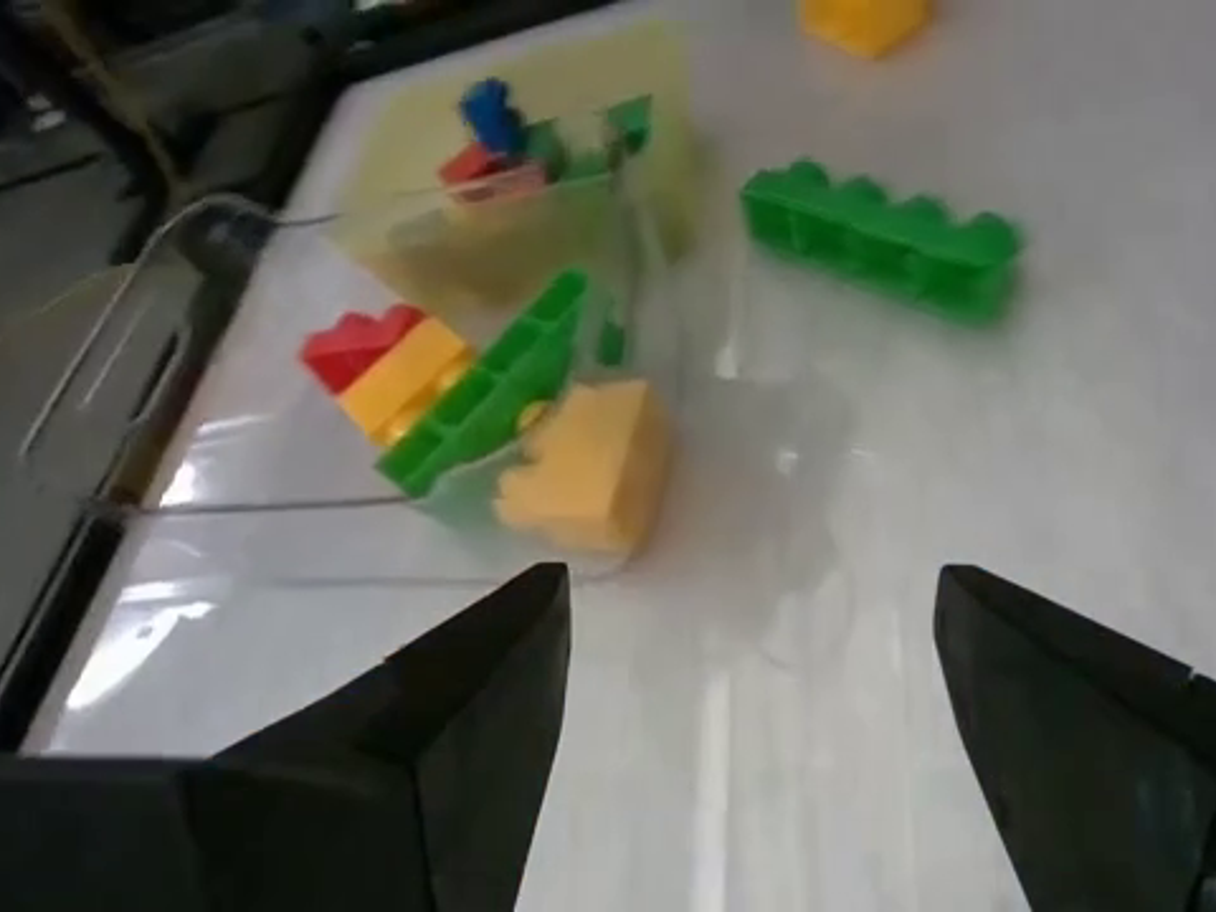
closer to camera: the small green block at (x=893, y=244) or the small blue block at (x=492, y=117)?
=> small green block
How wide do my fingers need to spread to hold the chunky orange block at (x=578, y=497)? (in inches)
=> 2.4
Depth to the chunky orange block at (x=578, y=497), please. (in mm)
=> 319
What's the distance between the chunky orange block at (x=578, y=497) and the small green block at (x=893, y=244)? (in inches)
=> 6.6
